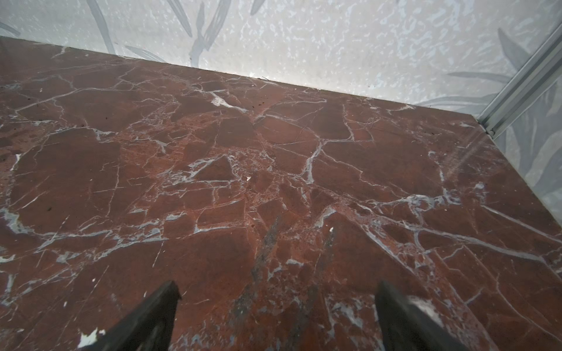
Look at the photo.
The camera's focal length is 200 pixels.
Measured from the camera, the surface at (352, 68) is 38 centimeters away.
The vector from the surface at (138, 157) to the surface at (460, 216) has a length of 37 centimeters.
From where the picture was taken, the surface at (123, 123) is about 28 centimeters away.
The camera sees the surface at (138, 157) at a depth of 24 centimeters.
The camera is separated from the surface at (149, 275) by 16 centimeters.
